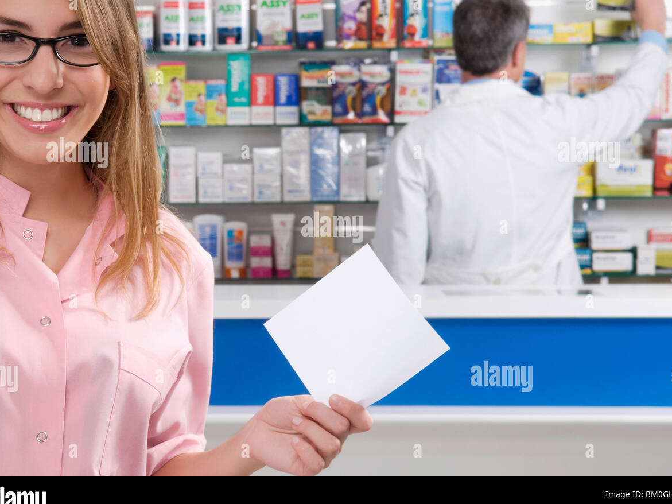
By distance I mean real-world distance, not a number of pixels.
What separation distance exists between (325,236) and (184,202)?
0.71 m

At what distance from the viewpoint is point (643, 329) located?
79.6 inches

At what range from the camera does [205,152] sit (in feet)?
11.4

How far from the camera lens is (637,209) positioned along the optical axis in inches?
138

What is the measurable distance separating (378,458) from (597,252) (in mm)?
1775

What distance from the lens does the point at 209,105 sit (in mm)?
3411

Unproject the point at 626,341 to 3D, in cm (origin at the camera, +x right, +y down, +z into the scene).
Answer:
(83, 26, 203)

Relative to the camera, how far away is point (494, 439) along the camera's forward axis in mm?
2091

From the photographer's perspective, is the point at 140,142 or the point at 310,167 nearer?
the point at 140,142

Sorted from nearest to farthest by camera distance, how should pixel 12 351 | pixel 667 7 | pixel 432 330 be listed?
pixel 432 330, pixel 12 351, pixel 667 7

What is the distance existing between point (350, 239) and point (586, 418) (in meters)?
1.79

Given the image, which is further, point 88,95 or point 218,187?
point 218,187

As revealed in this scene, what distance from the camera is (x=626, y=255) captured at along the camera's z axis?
3347mm

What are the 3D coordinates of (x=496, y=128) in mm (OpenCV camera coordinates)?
(522, -404, 2299)

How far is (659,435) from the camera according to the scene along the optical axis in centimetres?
209

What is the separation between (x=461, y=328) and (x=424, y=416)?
0.28 metres

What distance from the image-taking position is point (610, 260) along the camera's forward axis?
11.0ft

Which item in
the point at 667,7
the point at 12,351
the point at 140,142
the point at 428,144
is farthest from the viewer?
the point at 667,7

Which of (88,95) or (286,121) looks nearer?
(88,95)

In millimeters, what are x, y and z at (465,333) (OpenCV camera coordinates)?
(375, 238, 2044)

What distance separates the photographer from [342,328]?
0.79m

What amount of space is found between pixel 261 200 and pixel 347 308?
2.68 m

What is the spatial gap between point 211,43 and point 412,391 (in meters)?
2.10
